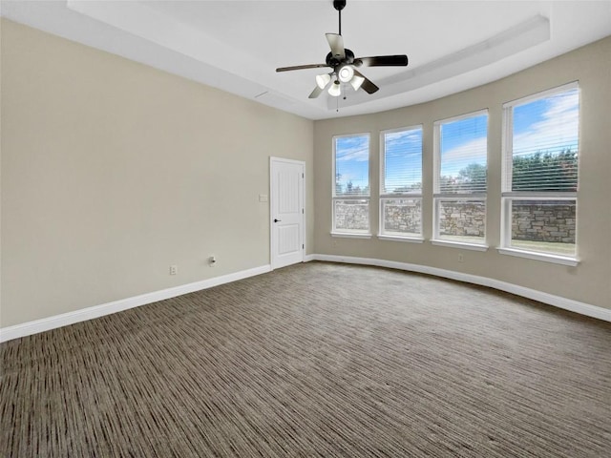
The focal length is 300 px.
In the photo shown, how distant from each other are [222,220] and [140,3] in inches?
110

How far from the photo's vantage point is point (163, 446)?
1605 mm

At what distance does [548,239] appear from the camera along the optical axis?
3.79 meters

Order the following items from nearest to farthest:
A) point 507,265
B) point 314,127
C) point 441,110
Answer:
point 507,265 < point 441,110 < point 314,127

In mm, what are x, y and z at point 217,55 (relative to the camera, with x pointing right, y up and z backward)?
(-1117, 2191, -3807)

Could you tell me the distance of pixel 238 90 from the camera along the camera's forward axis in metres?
4.62

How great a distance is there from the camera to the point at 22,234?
2.90 m

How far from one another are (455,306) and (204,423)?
10.2 ft

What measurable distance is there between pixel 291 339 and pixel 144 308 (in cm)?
202

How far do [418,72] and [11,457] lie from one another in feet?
18.4

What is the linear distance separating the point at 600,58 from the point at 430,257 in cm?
325

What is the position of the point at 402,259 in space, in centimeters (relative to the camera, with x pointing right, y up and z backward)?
(182, -56, -565)

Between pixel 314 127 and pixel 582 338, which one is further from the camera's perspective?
pixel 314 127

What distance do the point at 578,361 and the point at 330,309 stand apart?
223 centimetres

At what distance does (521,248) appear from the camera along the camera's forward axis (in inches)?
162

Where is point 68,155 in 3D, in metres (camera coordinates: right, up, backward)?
(-2.49, 0.78, -3.16)

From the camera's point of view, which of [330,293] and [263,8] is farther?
[330,293]

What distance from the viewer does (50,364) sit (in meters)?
2.43

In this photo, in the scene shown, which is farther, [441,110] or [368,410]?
[441,110]

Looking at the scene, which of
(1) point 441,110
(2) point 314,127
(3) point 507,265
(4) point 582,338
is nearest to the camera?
(4) point 582,338

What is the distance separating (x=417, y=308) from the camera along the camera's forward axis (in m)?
3.62

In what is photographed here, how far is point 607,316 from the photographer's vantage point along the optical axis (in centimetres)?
319

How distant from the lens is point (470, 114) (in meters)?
4.64
